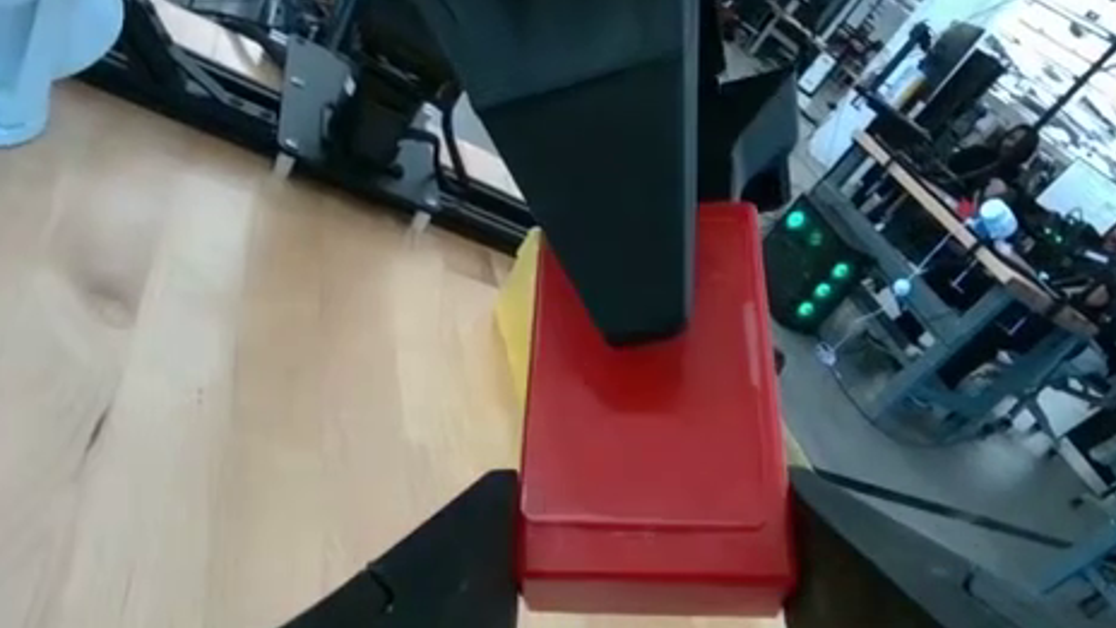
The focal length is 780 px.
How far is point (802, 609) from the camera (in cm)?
9.3
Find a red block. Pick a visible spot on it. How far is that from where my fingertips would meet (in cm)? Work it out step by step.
Where the fingertips would meet: at (657, 507), depth ~ 10.9 cm
Red block: at (657, 535), depth ~ 9.6 cm
Ahead = object depth - fingertip depth = 9.6 - 10.9 = -1.3 cm
Right of the fingertips ~ -0.1 cm
Down from the fingertips ~ 0.1 cm
Total distance = sqrt(ahead**2 + right**2 + down**2) = sqrt((-1.3)**2 + (-0.1)**2 + 0.1**2) = 1.3 cm
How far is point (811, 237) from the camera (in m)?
3.751
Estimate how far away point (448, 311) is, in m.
0.552
